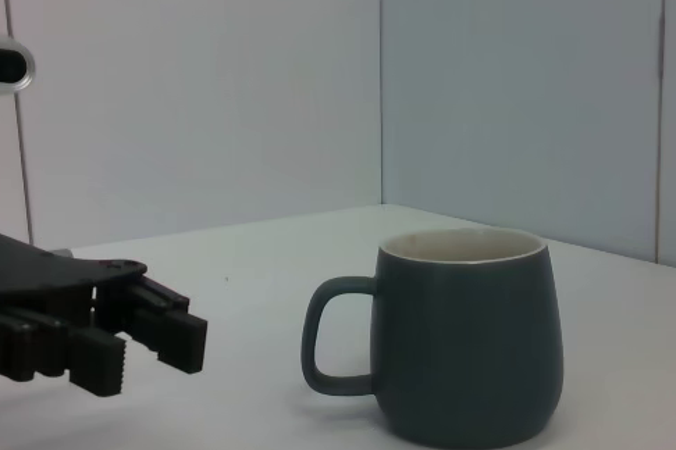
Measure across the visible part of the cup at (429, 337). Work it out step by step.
True size ≈ 11.0 cm
Edges: (424, 232), (436, 446)
Size in pixels = sqrt((436 - 424)^2 + (446 - 232)^2) = 214 px
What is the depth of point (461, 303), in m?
0.385
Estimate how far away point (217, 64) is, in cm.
86.9
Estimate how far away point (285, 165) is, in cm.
94.0
